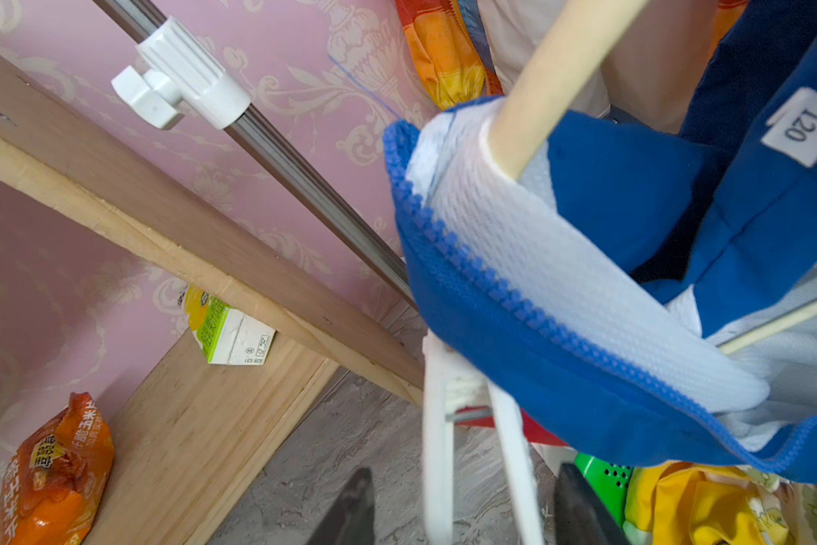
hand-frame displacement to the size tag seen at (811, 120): 8.3 centimeters to the right, 6.6 centimeters up, 4.1 centimeters forward
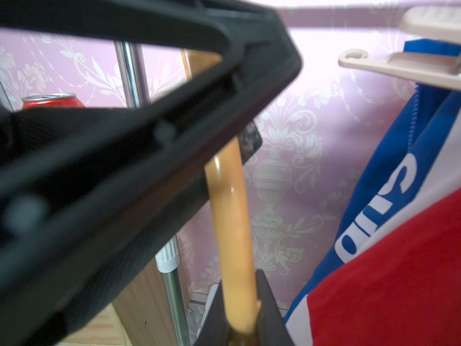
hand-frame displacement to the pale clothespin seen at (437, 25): 7.6 centimeters to the right, 10.1 centimeters up, 3.0 centimeters forward
